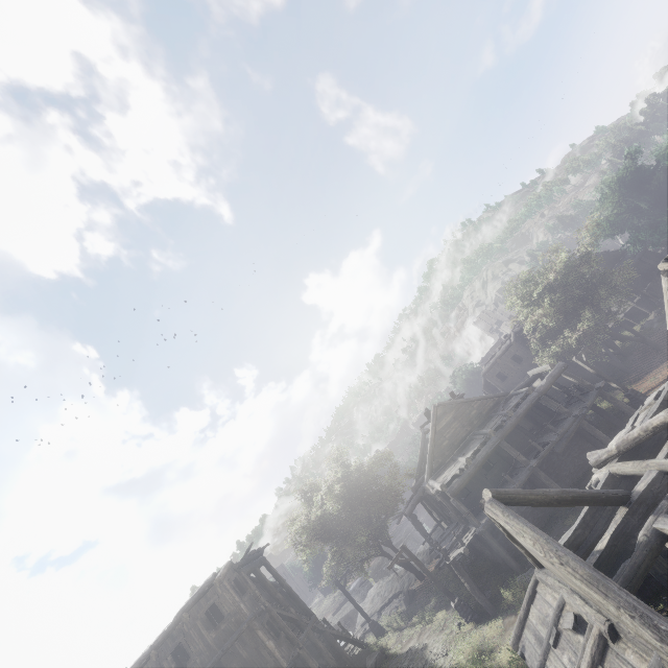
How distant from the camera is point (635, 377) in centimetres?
2644

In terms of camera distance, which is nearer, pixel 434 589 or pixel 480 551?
pixel 480 551

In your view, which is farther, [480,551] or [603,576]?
[480,551]

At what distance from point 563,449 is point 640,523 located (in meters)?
11.2

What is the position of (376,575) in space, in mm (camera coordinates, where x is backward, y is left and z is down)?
(-55188, -6985, 39925)

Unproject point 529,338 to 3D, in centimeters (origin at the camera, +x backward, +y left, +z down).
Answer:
(-3189, -1869, 45)

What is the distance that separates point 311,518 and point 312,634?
855 cm

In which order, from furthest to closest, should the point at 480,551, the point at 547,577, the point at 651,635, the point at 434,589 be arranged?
the point at 434,589
the point at 480,551
the point at 547,577
the point at 651,635

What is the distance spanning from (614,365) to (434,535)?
23.9m

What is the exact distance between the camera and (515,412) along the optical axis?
21078 millimetres

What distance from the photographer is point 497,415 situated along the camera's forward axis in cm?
2203

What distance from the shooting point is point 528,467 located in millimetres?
19047

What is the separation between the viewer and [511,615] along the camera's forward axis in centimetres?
1547

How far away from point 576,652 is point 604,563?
2.44 meters

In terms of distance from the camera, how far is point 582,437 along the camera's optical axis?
2156cm

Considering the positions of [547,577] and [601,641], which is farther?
[547,577]

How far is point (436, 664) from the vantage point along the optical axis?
16.4 m

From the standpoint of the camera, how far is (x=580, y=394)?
22.0 meters

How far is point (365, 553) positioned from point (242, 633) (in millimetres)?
13479

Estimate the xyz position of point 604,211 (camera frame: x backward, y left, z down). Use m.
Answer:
(-35.28, -28.61, -12.95)

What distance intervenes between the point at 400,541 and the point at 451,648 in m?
48.7

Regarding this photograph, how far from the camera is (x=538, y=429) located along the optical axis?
24.3m

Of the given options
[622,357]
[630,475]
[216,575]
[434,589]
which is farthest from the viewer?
[622,357]
